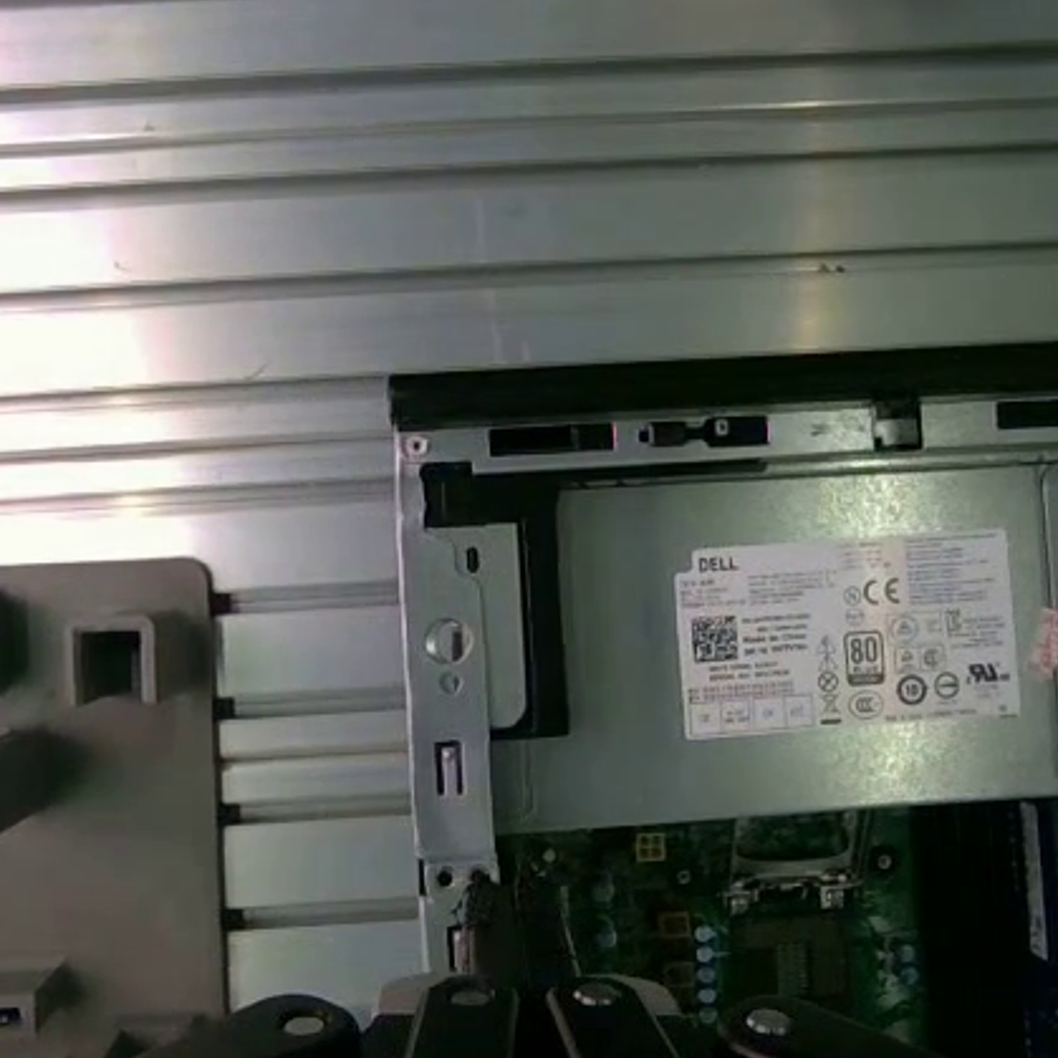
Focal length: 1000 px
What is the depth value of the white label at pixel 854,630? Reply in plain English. The depth at the white label at pixel 854,630 is 22.6 cm.
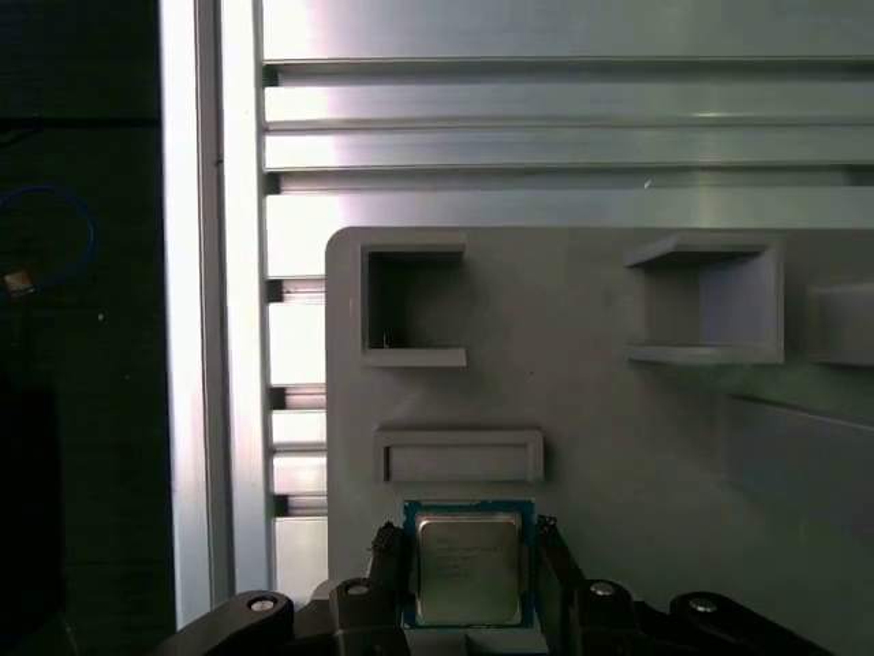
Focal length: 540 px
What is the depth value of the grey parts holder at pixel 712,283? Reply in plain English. The depth at the grey parts holder at pixel 712,283 is 18.6 cm.
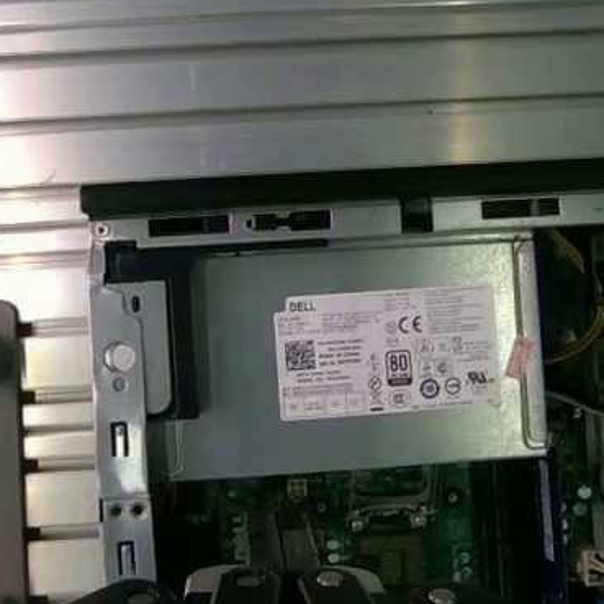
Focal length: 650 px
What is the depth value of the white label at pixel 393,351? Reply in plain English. The depth at the white label at pixel 393,351 is 22.5 cm.
